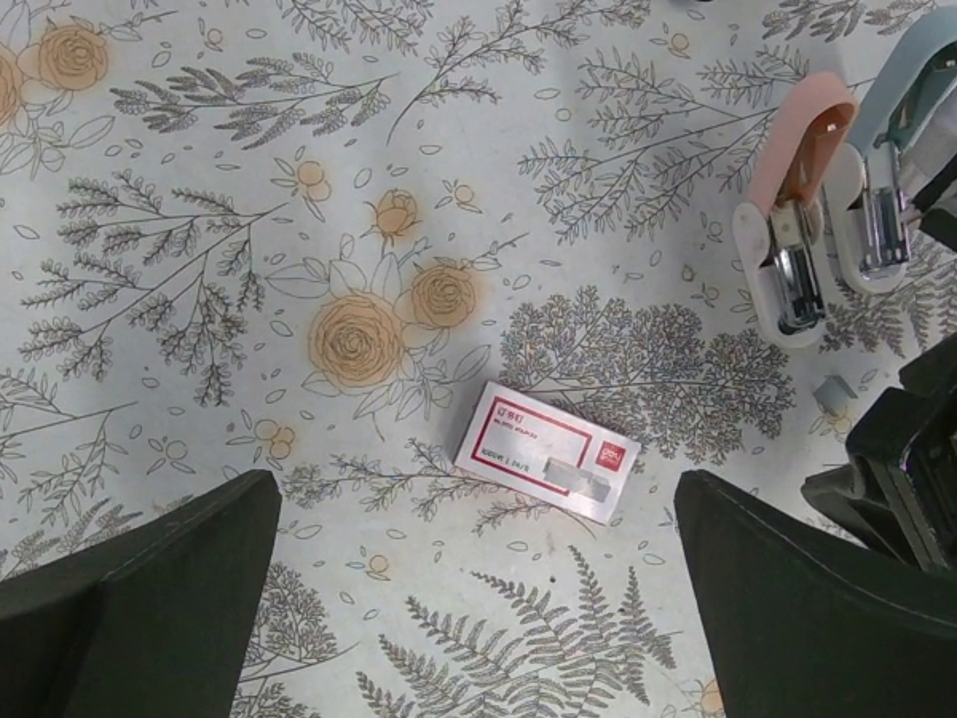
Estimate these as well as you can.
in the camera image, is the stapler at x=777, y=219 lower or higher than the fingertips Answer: higher
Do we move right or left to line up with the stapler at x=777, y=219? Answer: right
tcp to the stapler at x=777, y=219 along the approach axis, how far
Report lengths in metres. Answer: 0.153
